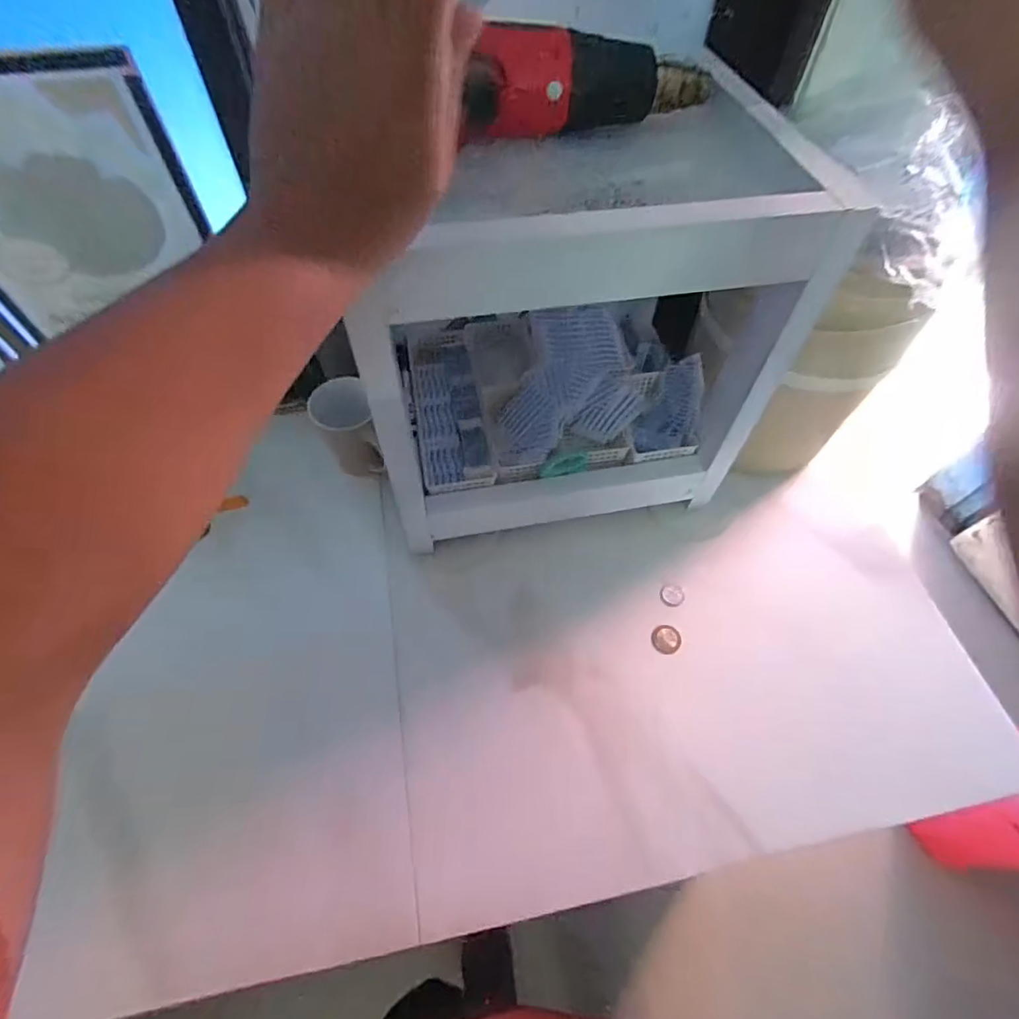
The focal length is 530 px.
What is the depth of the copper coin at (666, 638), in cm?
55.8
